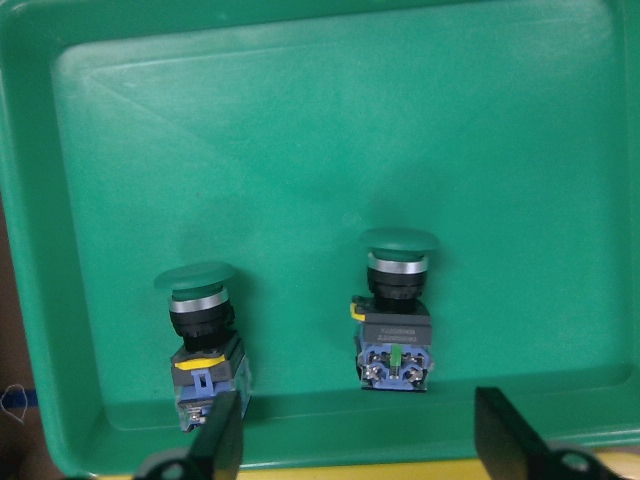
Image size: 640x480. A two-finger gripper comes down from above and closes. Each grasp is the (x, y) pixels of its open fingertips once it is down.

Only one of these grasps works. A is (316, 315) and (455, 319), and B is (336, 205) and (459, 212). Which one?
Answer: A

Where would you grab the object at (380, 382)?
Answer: [[328, 300], [446, 310]]

